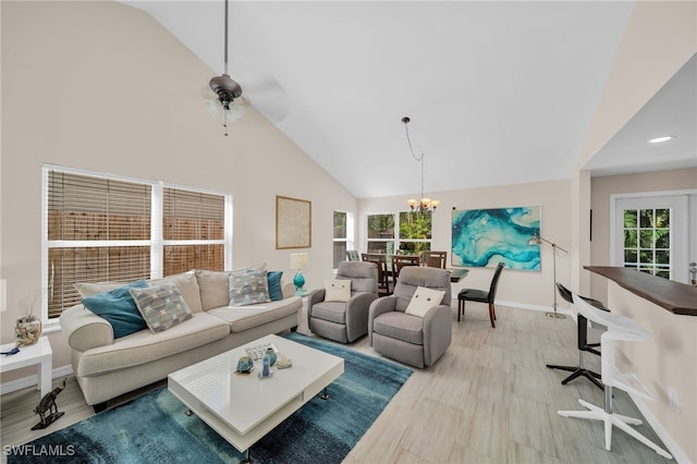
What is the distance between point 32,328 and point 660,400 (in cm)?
479

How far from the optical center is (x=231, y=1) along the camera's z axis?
2670mm

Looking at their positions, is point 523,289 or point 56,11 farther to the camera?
point 523,289

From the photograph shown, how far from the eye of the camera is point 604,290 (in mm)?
4012

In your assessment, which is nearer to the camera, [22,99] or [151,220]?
[22,99]

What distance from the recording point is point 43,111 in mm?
2367

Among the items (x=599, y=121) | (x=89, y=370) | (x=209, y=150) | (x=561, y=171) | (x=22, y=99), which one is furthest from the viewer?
(x=561, y=171)

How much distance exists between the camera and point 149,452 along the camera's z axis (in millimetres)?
1597

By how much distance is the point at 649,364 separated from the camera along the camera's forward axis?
6.33 feet

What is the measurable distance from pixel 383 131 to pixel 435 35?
5.11ft

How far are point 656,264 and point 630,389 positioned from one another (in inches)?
131

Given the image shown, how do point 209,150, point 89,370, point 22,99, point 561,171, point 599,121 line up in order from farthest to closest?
1. point 561,171
2. point 209,150
3. point 599,121
4. point 22,99
5. point 89,370

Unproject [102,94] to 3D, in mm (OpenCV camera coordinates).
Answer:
(-2567, -1440, 2691)

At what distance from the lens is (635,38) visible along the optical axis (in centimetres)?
203

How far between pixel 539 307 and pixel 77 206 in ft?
21.8

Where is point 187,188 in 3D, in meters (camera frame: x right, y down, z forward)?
(-2.15, -0.57, 3.44)

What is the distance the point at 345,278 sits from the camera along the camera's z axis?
380cm

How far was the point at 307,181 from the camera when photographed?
16.9 ft

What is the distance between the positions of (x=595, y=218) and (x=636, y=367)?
2779mm

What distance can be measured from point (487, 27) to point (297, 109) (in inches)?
103

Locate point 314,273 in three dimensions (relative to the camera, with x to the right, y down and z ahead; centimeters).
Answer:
(-71, 86, 531)

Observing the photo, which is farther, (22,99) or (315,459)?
(22,99)

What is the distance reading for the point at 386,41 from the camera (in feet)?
8.87
